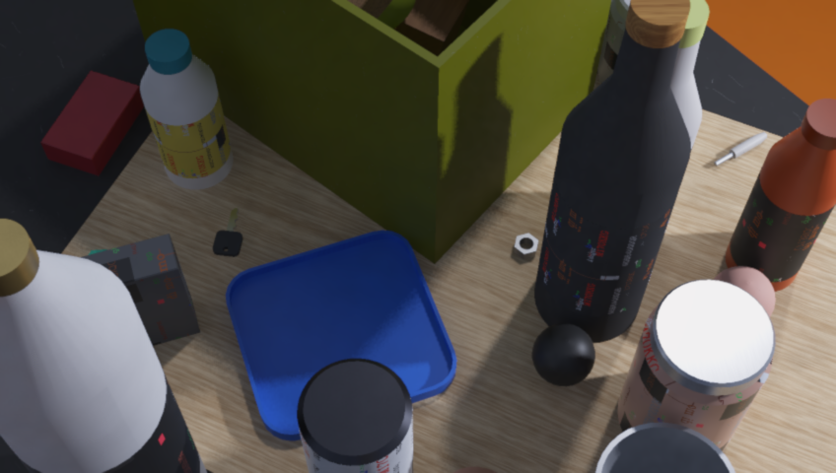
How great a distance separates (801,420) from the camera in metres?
0.78

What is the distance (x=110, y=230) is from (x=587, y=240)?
369 millimetres

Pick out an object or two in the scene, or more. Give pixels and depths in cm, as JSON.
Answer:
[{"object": "bottle", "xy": [616, 181], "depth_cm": 65.1}, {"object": "can", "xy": [356, 420], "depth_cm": 65.1}]

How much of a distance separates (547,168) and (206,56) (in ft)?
0.90

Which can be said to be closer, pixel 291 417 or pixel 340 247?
pixel 291 417

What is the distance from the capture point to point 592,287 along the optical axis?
2.449 feet

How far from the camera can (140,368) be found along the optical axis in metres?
0.57

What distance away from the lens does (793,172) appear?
0.73 m

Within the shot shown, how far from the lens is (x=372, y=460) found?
2.104ft

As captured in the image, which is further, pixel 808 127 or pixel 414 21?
pixel 414 21

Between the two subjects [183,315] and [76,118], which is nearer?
[183,315]

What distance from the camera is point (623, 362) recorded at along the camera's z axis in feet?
2.64

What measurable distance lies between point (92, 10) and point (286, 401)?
0.41 meters

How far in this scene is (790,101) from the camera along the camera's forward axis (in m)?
0.93

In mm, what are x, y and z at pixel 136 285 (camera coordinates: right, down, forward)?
(-181, 31, 741)

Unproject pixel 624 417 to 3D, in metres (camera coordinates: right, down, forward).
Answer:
(0.136, 0.119, 0.758)

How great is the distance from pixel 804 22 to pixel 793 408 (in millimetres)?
1576

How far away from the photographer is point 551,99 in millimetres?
849
